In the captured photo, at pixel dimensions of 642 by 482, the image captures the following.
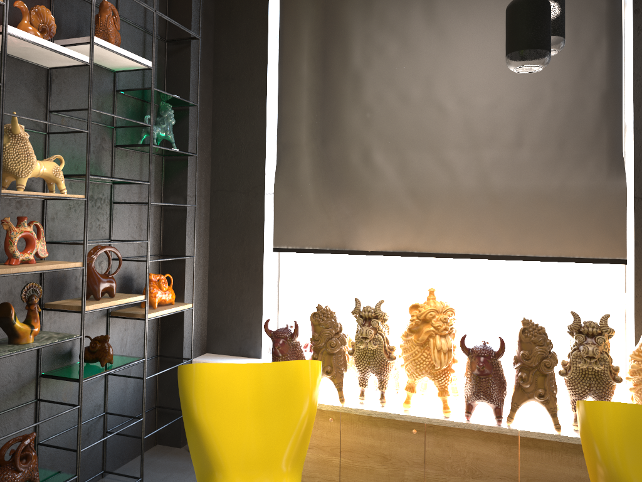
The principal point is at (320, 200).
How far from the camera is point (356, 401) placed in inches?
120

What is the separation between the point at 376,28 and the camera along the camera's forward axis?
3.65 metres

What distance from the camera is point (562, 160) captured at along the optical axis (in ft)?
10.7

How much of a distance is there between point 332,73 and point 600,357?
231 centimetres

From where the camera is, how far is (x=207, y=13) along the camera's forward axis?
3978 millimetres

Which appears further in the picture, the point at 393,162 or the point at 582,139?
the point at 393,162

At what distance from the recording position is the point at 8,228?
247 centimetres

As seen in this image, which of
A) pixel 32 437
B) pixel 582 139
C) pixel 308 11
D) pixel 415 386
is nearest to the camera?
pixel 32 437

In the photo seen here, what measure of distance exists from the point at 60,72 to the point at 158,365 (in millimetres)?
1989

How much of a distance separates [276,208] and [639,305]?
228 centimetres

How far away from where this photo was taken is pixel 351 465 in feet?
9.75

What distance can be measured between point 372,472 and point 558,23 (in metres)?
2.35

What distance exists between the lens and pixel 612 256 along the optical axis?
3.15 metres

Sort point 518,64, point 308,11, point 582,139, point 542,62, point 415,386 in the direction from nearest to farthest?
point 415,386
point 582,139
point 308,11
point 542,62
point 518,64

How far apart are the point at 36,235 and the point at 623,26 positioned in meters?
3.59

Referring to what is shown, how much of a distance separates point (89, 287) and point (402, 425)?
179 centimetres

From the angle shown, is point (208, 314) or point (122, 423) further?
point (208, 314)

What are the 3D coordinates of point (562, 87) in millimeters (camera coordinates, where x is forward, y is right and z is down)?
(3274, 1427, -668)

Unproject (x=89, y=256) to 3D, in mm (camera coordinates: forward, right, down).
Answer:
(2916, -1215, 292)

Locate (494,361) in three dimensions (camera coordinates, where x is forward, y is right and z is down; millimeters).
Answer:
(2701, 847, 780)

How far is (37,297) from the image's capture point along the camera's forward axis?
103 inches

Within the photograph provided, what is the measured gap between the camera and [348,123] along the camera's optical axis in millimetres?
3670
